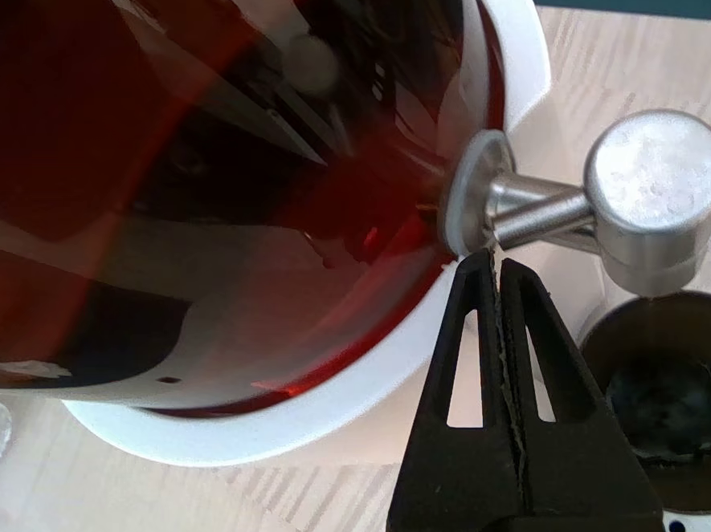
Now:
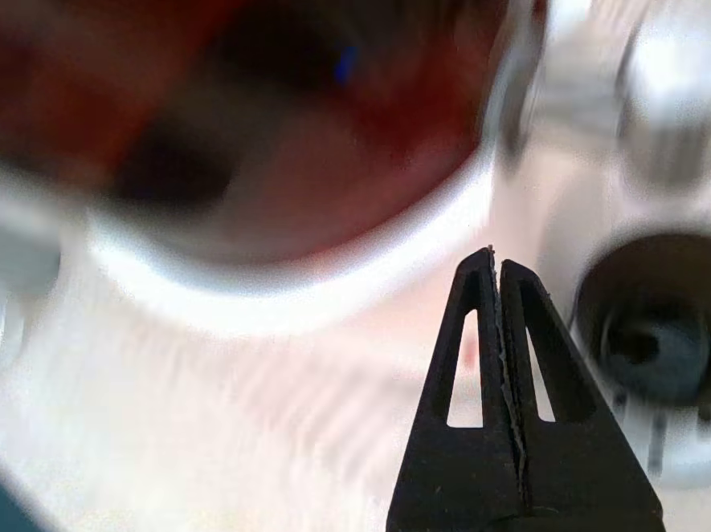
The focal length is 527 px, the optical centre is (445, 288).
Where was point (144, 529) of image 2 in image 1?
out of view
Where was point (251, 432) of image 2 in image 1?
[250, 521]
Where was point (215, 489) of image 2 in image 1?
out of view
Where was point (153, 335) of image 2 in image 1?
hidden
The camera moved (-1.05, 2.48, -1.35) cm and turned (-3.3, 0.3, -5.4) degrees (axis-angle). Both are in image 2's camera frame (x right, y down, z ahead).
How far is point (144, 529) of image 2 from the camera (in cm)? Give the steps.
Match in image 1: out of view, so can't triangulate
Depth ≈ 42.8 cm
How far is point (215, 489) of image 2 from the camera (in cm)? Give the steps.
Match in image 1: out of view, so can't triangulate
Depth ≈ 41.8 cm
